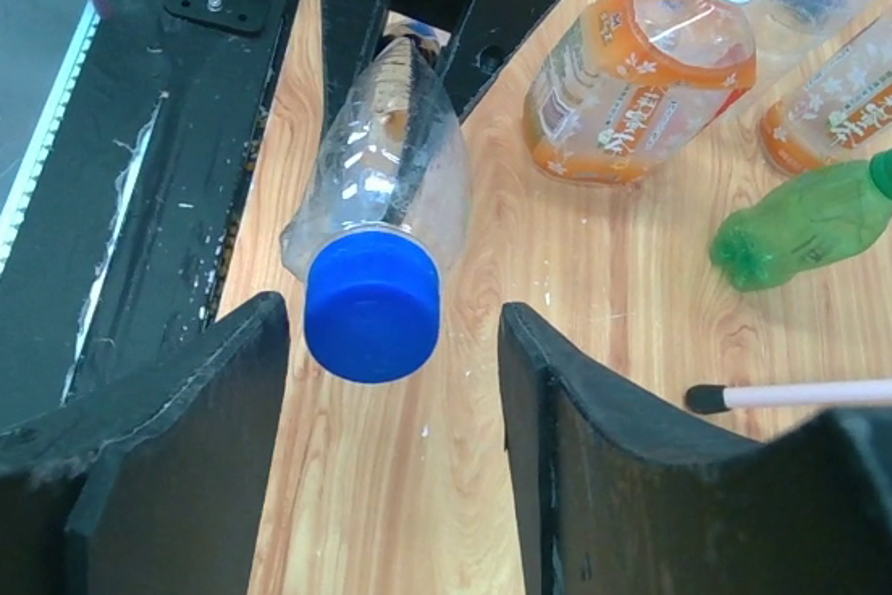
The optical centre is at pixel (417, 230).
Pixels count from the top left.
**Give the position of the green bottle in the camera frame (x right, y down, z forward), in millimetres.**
(247, -5, 427)

